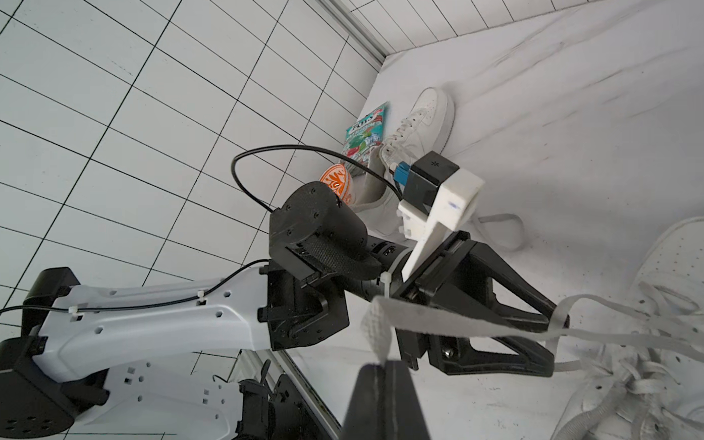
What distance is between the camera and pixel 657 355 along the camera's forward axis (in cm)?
23.6

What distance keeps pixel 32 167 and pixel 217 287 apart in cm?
51.0

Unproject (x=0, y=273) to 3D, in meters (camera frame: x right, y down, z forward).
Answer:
(-0.567, 0.076, 0.613)

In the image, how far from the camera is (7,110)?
0.57 metres

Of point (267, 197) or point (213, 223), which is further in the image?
point (267, 197)

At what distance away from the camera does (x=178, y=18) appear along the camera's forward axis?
2.192 feet

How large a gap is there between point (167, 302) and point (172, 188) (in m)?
0.47

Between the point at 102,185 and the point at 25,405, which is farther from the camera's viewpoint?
the point at 102,185

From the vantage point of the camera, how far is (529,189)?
0.44 metres

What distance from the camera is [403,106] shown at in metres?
0.74

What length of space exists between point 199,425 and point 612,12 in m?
0.74

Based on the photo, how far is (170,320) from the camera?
31.4 cm

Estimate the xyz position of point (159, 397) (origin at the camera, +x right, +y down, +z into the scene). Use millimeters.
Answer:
(-196, 168, 387)

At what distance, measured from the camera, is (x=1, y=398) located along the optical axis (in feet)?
0.96

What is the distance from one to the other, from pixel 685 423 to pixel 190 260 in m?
0.79

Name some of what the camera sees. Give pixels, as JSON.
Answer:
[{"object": "lace", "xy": [462, 327]}]

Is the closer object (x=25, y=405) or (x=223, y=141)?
(x=25, y=405)

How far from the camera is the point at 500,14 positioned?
59.4cm
